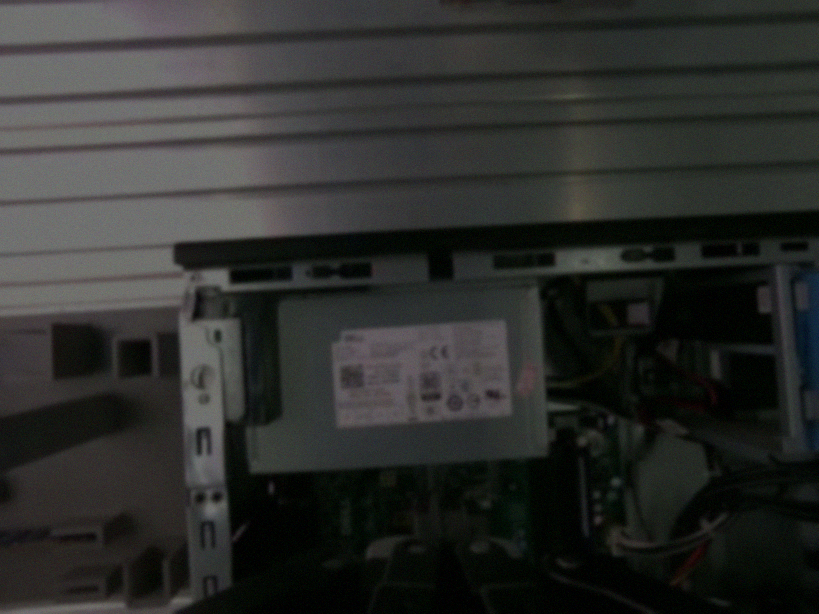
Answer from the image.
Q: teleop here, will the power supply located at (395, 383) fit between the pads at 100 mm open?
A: Yes.
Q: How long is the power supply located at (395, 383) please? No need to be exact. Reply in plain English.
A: It's about 114 mm long.
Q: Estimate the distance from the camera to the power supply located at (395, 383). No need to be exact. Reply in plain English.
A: Somewhere near 223 mm.
